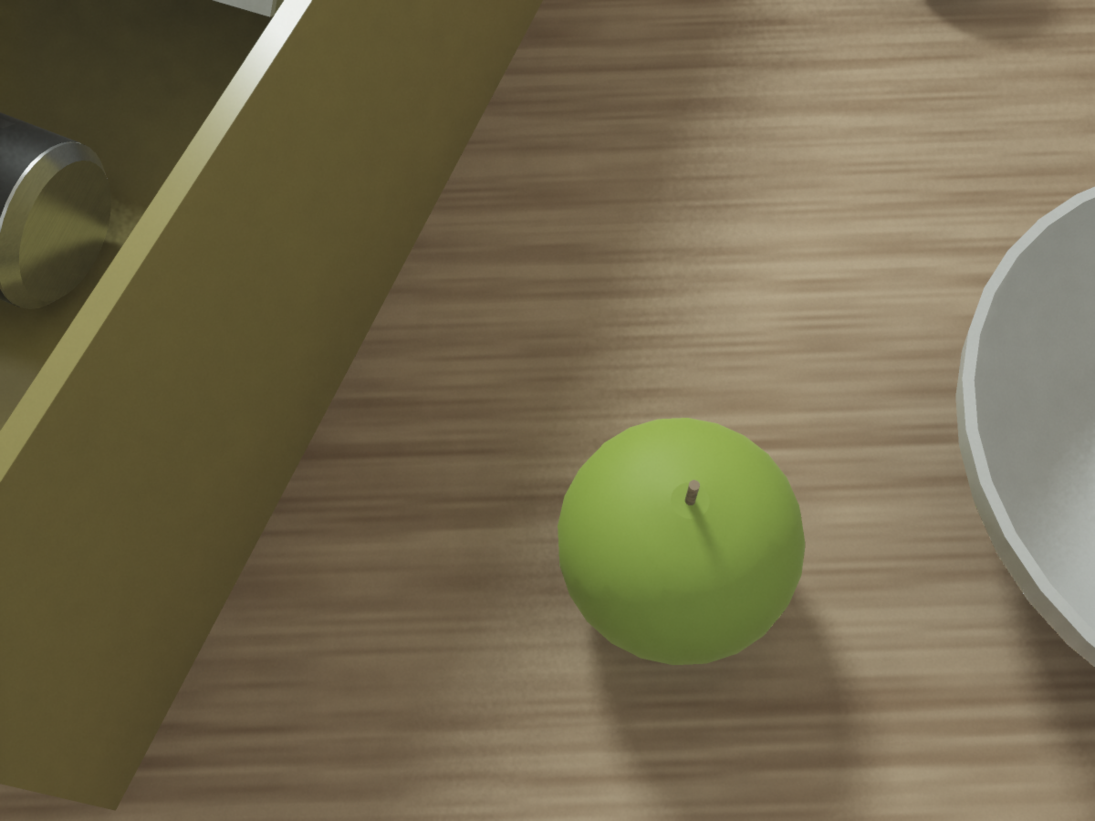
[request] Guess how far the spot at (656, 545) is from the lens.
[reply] 25.2 centimetres.
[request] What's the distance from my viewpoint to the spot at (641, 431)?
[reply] 27.3 centimetres.
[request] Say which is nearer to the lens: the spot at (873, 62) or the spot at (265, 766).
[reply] The spot at (265, 766).
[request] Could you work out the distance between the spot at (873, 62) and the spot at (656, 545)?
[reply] 22.5 centimetres.
